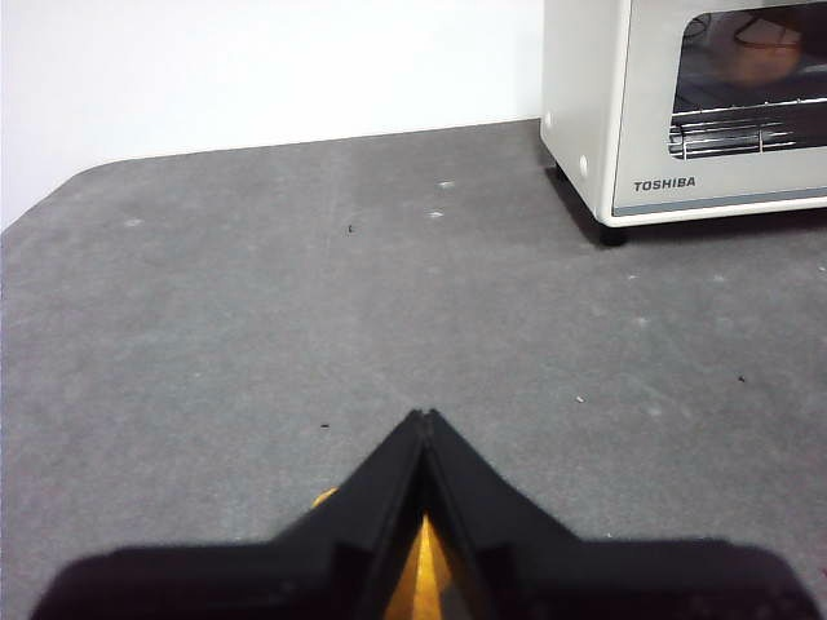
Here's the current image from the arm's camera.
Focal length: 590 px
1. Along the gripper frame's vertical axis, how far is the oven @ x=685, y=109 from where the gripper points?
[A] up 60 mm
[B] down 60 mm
A
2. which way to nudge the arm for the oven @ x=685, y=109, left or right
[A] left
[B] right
B
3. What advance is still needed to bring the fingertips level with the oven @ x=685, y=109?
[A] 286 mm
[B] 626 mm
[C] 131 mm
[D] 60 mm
A
